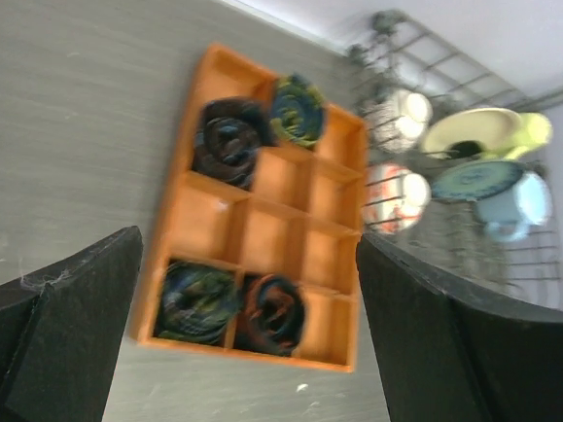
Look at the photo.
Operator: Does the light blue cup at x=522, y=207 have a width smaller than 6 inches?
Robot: Yep
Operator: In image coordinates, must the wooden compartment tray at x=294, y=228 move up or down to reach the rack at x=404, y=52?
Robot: up
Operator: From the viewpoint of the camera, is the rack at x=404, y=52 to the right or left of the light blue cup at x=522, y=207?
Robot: left
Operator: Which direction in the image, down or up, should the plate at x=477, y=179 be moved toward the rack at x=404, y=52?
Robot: up
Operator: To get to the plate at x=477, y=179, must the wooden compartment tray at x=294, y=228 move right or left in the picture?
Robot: right
